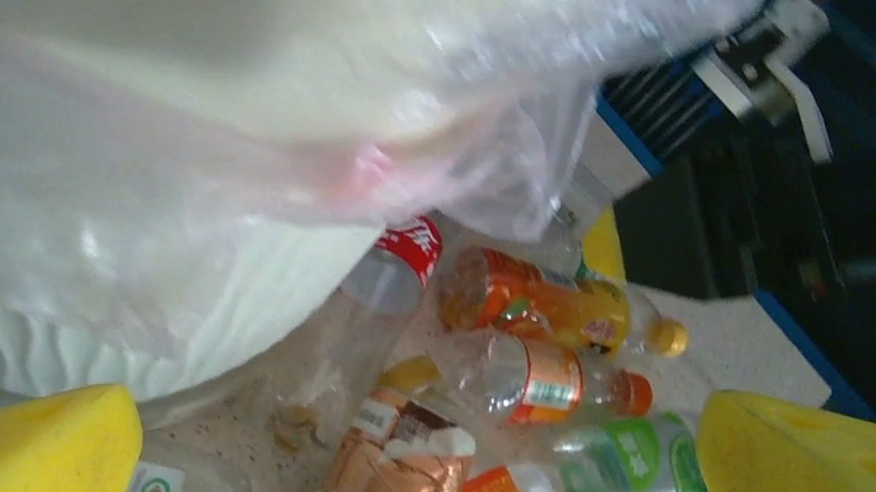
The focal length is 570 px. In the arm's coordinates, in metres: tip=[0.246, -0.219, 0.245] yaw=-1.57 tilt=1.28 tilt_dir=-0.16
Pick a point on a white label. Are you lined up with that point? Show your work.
White label: pixel (154, 491)
Spot straight below the gripper: below the image
Error right in the image ~ -0.023 m
Error up in the image ~ 0.049 m
Image right, in the arm's axes = (cos(yaw), sin(yaw)) = (cos(-1.57), sin(-1.57)) = (0.001, -1.000)
Image up, in the arm's axes = (-sin(yaw), cos(yaw)) = (1.000, 0.001)
Move = error right * image right + error up * image up = -0.023 * (0.001, -1.000) + 0.049 * (1.000, 0.001) = (0.049, 0.023) m
New position = tip + move = (0.246, -0.219) + (0.049, 0.023) = (0.295, -0.196) m
Length of the move = sqrt(0.049**2 + 0.023**2) = 0.054 m
Lined up (within 0.02 m)? 0.054 >= 0.02, so no
